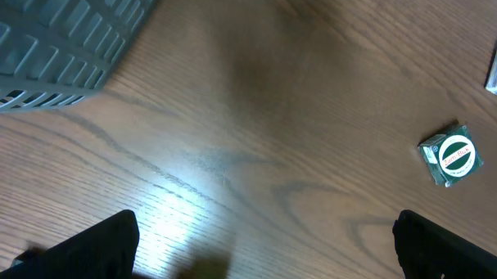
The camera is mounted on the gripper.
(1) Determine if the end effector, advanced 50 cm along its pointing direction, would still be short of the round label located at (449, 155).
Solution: No.
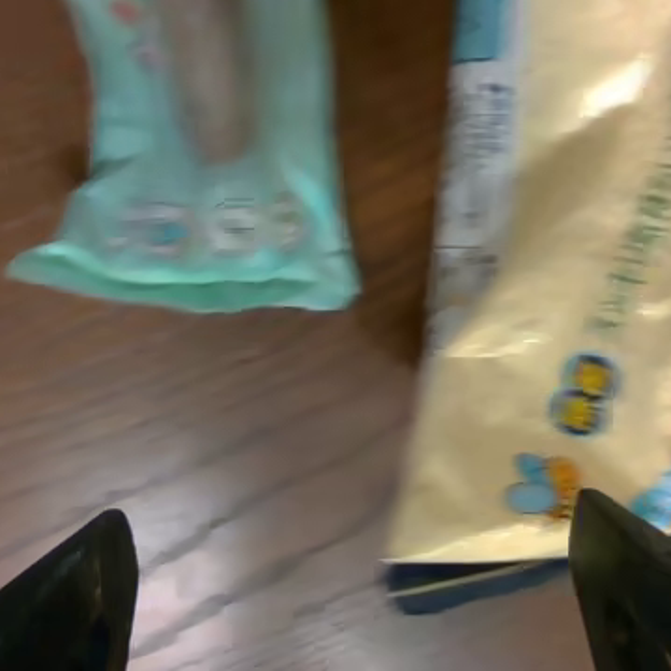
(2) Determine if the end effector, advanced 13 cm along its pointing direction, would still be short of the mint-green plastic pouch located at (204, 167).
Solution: No.
